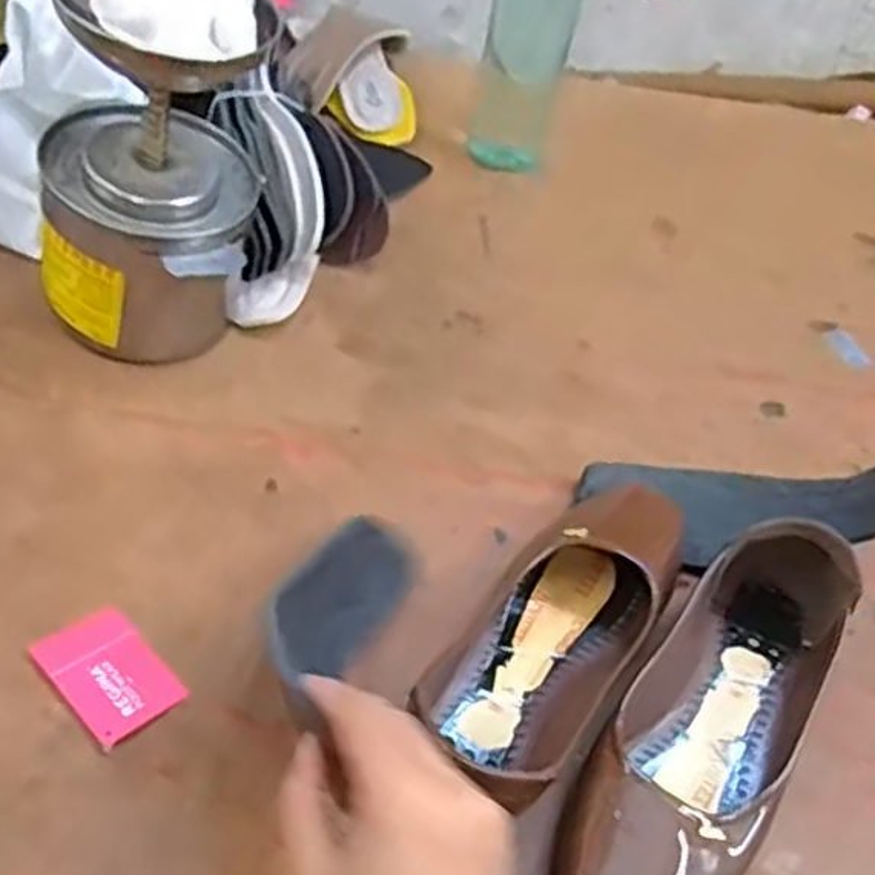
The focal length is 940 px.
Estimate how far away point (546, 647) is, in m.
0.503
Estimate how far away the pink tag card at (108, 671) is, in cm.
50.4
